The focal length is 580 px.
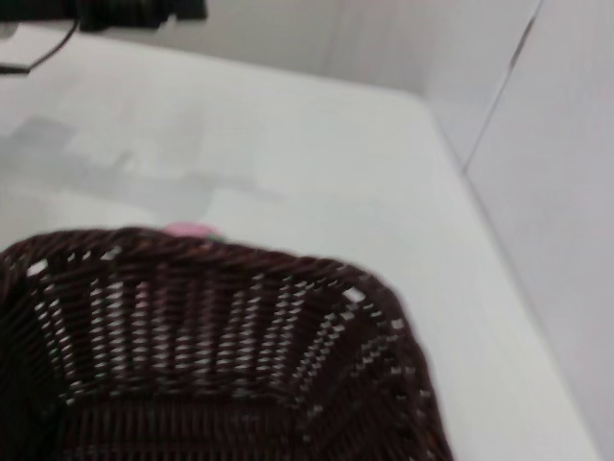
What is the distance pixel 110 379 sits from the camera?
0.343m

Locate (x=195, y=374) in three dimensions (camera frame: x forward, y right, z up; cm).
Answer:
(35.2, -7.1, -8.6)

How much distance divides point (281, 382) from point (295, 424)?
0.026 m

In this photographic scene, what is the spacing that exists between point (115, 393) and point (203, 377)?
51 mm

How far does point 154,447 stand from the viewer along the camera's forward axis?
1.065 ft

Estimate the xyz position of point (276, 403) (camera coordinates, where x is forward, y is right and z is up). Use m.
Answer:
(0.365, -0.023, -0.108)

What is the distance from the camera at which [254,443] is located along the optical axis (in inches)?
13.38

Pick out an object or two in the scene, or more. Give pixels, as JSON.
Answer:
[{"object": "basket", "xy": [212, 356]}, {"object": "peach", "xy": [189, 230]}]

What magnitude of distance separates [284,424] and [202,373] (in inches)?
2.31

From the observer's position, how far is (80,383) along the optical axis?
337 millimetres

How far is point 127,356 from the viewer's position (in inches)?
13.38

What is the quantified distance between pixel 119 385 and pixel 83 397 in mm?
20

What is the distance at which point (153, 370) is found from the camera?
34.6cm

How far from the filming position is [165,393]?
350 millimetres

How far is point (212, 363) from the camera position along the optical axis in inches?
13.85
